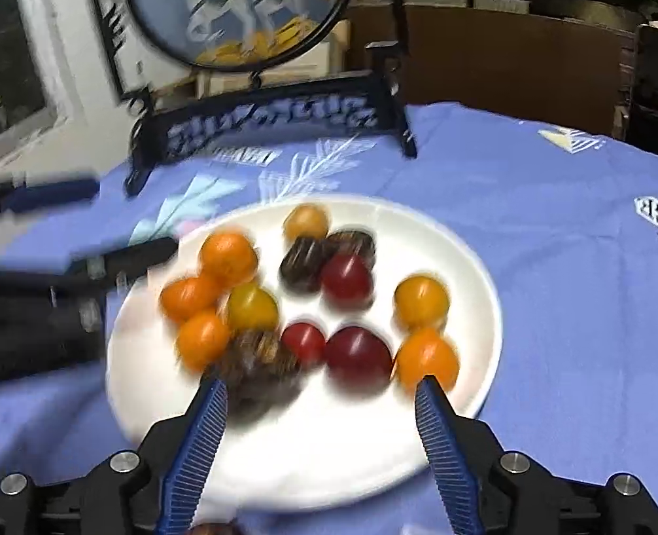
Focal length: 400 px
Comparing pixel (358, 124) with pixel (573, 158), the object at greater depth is pixel (358, 124).
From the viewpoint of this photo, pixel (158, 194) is 48.0 cm away.
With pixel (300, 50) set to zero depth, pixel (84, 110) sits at 69.6 cm.
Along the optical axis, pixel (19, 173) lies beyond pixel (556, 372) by 80.6 cm.
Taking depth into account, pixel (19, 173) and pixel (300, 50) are 114.4 cm apart.
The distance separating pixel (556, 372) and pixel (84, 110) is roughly 150.7 cm.
